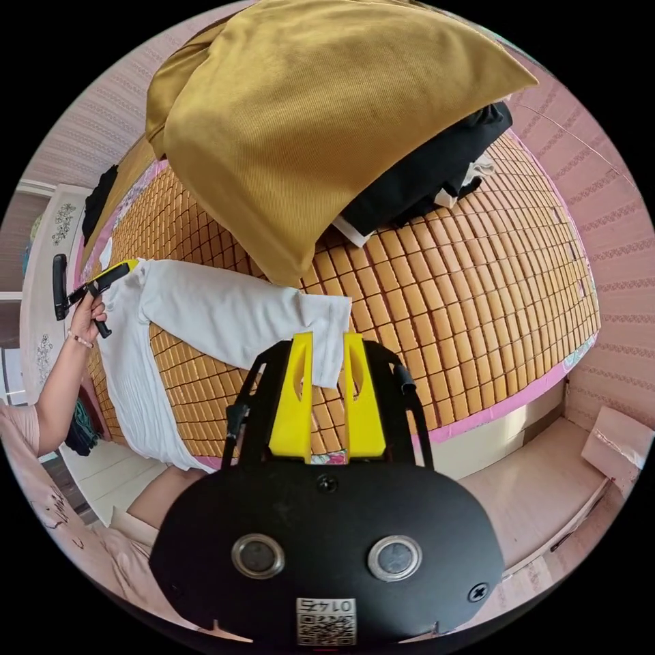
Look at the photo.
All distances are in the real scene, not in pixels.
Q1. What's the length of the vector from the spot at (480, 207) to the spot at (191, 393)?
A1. 0.594 m

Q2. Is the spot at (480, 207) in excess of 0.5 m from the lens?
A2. no

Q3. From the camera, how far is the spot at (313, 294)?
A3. 0.250 m

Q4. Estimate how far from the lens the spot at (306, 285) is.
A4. 0.255 m

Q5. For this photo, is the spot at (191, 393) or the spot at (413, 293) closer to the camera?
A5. the spot at (413, 293)

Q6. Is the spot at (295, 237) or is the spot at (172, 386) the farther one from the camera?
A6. the spot at (172, 386)

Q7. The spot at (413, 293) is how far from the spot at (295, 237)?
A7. 0.166 m

